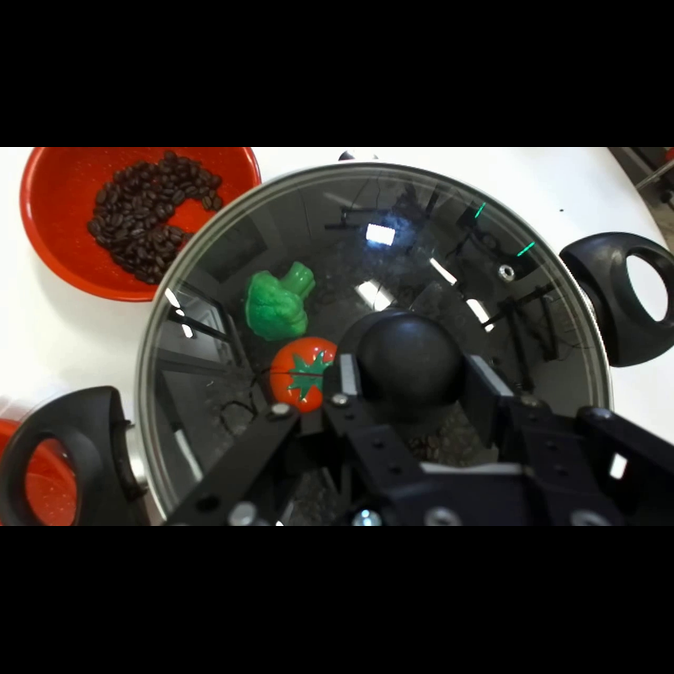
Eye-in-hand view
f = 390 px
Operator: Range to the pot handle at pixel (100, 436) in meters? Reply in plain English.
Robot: Somewhere near 0.187 m.
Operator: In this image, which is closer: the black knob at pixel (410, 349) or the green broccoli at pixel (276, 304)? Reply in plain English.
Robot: The black knob is nearer.
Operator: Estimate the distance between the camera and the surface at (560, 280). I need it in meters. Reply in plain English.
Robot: 0.220 m.
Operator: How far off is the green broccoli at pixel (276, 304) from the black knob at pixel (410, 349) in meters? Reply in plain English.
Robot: Looks like 0.131 m.
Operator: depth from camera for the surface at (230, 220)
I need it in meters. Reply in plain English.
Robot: 0.214 m.
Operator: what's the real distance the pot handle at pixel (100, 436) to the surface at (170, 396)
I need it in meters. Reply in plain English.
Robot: The distance is about 0.035 m.
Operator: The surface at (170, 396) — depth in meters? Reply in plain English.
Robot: Depth: 0.198 m.
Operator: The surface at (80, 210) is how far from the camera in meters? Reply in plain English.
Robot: Around 0.304 m.
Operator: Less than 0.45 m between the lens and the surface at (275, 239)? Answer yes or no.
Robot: Yes.
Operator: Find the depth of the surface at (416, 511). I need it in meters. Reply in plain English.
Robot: Roughly 0.074 m.
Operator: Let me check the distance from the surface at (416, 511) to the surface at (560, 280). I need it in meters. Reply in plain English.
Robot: The distance is about 0.196 m.
